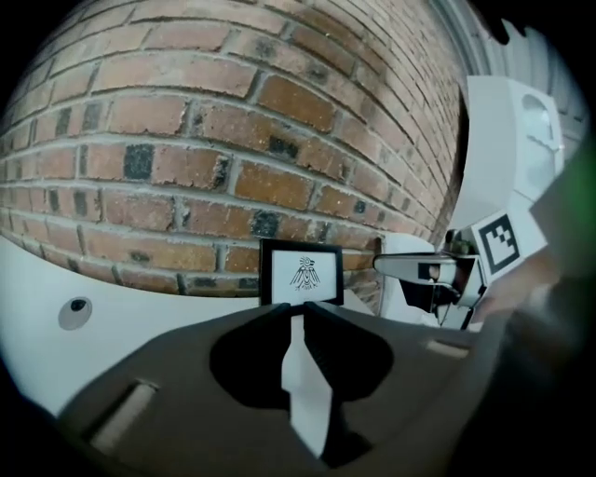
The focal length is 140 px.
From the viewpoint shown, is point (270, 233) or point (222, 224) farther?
point (270, 233)

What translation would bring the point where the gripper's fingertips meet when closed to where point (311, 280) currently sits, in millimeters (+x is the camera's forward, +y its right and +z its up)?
(111, 15, -19)

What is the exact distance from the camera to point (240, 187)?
0.165 meters

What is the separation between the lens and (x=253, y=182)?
168 millimetres

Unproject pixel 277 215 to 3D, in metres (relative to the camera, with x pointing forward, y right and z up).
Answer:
(0.201, -0.028, 0.030)

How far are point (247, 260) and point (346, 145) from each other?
24.0 cm

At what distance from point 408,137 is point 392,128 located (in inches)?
2.88

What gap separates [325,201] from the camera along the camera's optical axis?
223 mm

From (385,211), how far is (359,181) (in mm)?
123

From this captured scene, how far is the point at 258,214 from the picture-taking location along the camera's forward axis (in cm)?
18.8

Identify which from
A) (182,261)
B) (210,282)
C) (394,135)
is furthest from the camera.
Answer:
(394,135)

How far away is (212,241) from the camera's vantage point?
0.177 meters

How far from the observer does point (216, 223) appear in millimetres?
169

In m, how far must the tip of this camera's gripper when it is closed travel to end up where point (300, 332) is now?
0.103

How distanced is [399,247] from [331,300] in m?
0.241

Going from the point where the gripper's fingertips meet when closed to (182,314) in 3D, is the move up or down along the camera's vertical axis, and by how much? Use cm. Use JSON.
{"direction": "down", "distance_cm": 4.8}

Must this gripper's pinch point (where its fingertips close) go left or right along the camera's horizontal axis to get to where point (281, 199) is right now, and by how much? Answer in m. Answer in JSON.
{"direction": "left", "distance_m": 0.030}

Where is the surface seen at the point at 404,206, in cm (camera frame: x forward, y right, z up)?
(33.1, 29.8, 8.4)

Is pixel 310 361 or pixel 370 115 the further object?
pixel 370 115

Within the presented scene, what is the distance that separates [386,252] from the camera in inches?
11.01

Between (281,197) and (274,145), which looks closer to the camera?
(274,145)

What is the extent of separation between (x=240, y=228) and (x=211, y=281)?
0.103m

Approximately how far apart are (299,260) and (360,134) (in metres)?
0.234

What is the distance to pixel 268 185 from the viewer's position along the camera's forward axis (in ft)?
0.582

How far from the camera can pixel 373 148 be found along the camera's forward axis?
21.5cm

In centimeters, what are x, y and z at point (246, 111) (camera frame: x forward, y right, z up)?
(12.7, -5.9, 14.6)

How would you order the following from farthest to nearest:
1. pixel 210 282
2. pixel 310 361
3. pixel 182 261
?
pixel 210 282 > pixel 182 261 > pixel 310 361
